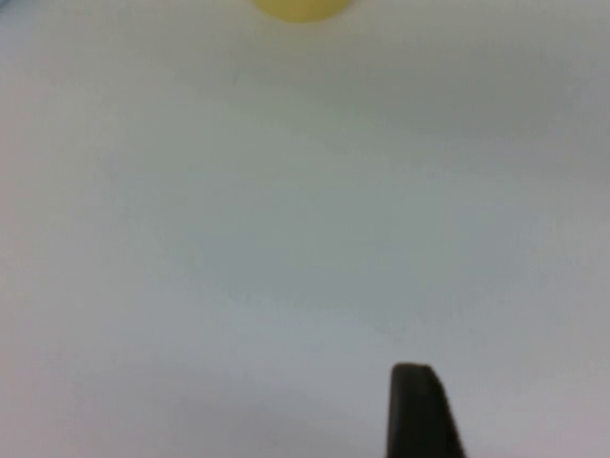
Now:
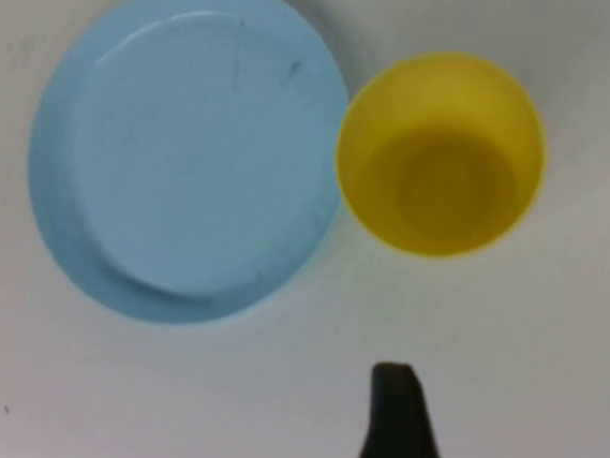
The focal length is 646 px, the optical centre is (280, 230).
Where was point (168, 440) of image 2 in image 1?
[3, 249]
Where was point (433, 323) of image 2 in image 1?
[303, 101]
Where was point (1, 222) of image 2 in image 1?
out of view
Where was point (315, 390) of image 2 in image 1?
[178, 180]
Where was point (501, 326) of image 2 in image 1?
[369, 100]
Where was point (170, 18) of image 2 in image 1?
out of view
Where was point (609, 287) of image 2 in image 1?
[469, 56]
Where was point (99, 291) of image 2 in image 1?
out of view
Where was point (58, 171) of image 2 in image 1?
out of view
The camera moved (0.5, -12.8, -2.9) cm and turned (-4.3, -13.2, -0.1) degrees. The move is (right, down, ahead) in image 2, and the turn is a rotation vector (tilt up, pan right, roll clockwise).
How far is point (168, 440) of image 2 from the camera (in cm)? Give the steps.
In image 1: (3, 249)
Lens distortion: small
Without the rotation = (3, 249) rotated by (4.3, 13.2, 0.1) degrees = (166, 200)
Parallax in y = 200 - 440 = -240 px
Pixels from centre = 200 - 230 = -30 px
Depth = (focal length × move down - pixels from centre × move ahead) / parallax = (646 × (-12.8) - (-30) × (-2.9)) / (-240) = (-8268.8 - 87) / (-240) = -8355.8 / (-240) = 34.8 cm
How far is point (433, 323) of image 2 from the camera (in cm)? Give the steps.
In image 1: (303, 101)
Lens distortion: small
Without the rotation = (303, 101) rotated by (4.3, 13.2, 0.1) degrees = (458, 44)
Parallax in y = 44 - 323 = -279 px
Pixels from centre = 44 - 230 = -186 px
Depth = (focal length × move down - pixels from centre × move ahead) / parallax = (646 × (-12.8) - (-186) × (-2.9)) / (-279) = (-8268.8 - 539.4) / (-279) = -8808.2 / (-279) = 31.6 cm
